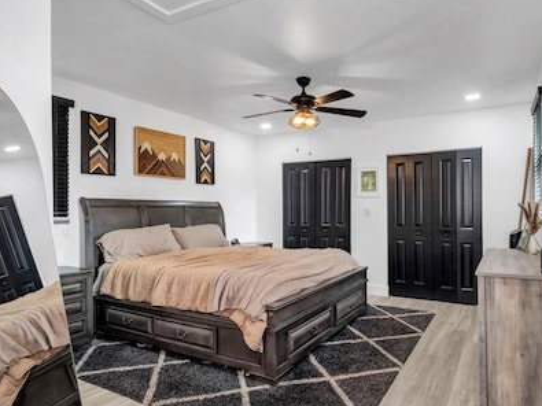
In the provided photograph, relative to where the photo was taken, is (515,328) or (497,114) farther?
(497,114)

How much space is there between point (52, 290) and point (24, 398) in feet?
1.24

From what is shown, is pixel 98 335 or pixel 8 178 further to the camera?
pixel 98 335

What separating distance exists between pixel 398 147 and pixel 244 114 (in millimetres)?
2213

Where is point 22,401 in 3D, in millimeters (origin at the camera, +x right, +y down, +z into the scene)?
(-678, 546, 1078)

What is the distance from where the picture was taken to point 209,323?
118 inches

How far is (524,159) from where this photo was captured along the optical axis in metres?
4.48

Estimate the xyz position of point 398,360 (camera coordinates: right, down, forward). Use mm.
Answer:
(1038, 1272, 2987)

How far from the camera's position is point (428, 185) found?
5103 millimetres

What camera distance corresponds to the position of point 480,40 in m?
2.92

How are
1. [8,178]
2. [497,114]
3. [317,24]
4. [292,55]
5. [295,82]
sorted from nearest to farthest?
[8,178], [317,24], [292,55], [295,82], [497,114]

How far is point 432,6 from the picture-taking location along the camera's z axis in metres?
2.46

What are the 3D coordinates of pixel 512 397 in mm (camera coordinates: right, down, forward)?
(1279, 1026, 1905)

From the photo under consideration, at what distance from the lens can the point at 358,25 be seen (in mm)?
2728

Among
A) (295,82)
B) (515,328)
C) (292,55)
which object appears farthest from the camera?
(295,82)

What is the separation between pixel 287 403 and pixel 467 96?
3827 millimetres

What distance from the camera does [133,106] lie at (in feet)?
15.6

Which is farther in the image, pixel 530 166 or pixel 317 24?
pixel 530 166

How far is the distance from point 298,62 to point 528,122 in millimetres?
3096

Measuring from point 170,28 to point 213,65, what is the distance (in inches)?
28.0

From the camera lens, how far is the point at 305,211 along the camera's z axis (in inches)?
244

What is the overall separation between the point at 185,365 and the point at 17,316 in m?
2.14

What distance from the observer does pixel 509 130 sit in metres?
4.60
